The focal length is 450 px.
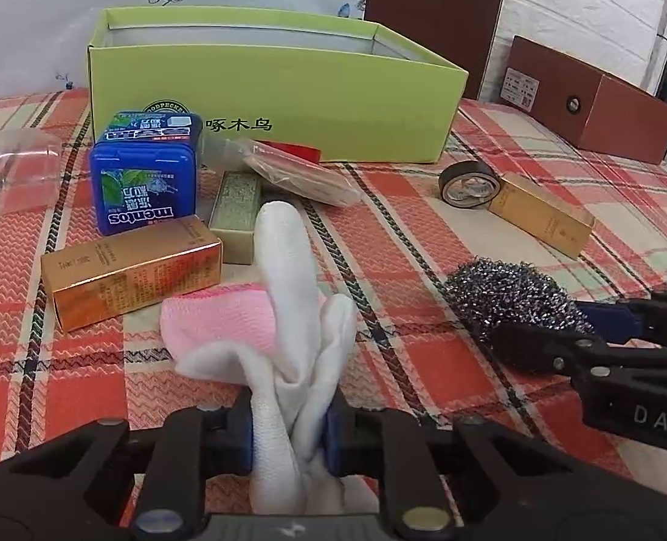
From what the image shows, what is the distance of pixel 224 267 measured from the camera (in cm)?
22.0

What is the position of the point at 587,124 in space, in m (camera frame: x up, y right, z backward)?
(0.188, 0.333, -0.499)

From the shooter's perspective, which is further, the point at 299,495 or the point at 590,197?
the point at 590,197

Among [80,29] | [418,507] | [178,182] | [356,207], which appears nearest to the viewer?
[418,507]

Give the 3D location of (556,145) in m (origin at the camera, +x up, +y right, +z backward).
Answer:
(0.156, 0.282, -0.505)

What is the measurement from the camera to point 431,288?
23.9cm

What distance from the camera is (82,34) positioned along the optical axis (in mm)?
379

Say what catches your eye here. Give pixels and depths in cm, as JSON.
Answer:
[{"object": "white glove", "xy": [292, 306], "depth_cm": 12.8}]

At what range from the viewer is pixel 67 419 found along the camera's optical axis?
5.36 inches

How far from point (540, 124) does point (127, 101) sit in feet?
1.756

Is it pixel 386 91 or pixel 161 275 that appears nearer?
pixel 161 275

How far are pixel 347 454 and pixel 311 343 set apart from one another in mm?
38

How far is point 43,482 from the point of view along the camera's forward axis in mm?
59

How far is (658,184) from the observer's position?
54.6 centimetres

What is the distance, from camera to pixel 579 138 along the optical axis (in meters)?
0.512

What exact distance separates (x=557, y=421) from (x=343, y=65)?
0.247 metres

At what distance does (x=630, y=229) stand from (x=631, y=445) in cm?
28.8

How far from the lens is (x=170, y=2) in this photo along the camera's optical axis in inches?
15.62
